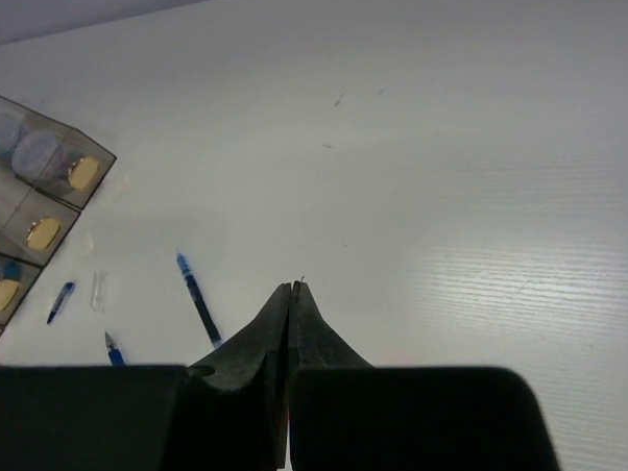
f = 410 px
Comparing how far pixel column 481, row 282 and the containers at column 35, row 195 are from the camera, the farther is the containers at column 35, row 195.
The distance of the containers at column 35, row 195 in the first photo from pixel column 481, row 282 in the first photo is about 454 millimetres.
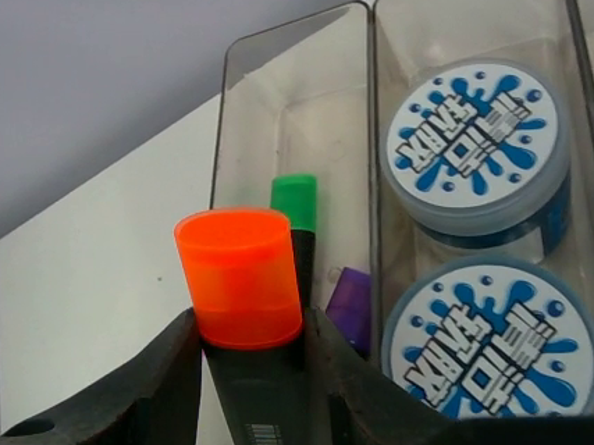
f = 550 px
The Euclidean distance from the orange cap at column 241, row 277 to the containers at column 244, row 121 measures 188 millimetres.
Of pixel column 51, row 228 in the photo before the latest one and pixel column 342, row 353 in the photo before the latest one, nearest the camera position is pixel column 342, row 353 in the photo before the latest one.
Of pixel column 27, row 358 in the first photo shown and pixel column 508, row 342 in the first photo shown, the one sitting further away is pixel column 27, row 358 in the first photo shown.
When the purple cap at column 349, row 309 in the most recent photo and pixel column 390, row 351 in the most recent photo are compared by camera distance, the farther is the purple cap at column 349, row 309 in the most recent photo.
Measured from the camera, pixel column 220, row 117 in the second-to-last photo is 473 millimetres away.
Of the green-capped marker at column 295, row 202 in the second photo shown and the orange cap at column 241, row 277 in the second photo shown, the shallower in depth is the orange cap.
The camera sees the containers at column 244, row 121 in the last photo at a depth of 295 millimetres.
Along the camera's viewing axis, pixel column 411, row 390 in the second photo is 171 millimetres out.
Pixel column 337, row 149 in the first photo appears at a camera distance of 407 millimetres.
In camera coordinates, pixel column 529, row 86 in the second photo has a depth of 193 millimetres.
